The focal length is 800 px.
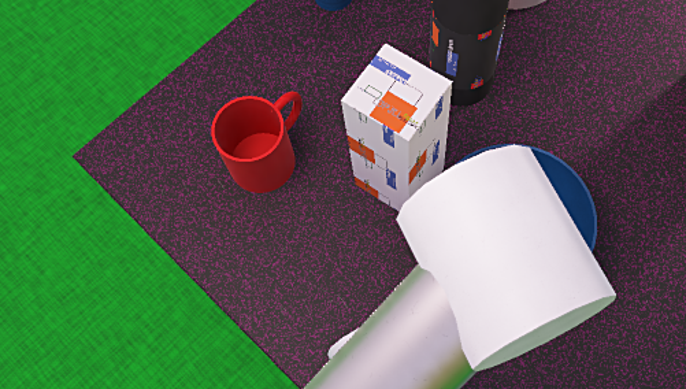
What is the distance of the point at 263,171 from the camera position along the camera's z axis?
85.5 cm

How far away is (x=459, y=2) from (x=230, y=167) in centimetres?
29.4

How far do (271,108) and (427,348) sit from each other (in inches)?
18.35

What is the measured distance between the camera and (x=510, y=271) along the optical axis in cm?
40.7

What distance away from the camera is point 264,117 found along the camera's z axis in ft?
2.91

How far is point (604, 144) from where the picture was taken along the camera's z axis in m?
0.90

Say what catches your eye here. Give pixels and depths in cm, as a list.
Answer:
- box (396, 126): 70.2 cm
- bottle (470, 2): 74.5 cm
- mug (253, 137): 92.8 cm

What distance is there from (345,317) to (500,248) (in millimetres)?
454

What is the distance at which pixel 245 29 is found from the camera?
98.6 cm

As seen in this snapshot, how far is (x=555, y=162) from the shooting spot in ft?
2.73

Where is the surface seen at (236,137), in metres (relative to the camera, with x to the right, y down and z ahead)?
(-0.119, -0.063, 0.912)

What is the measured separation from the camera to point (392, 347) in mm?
447

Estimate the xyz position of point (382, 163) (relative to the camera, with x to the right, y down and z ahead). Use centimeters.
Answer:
(3.9, -3.0, 78.7)

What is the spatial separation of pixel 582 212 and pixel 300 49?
0.38 meters

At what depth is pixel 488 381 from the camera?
2.661 ft
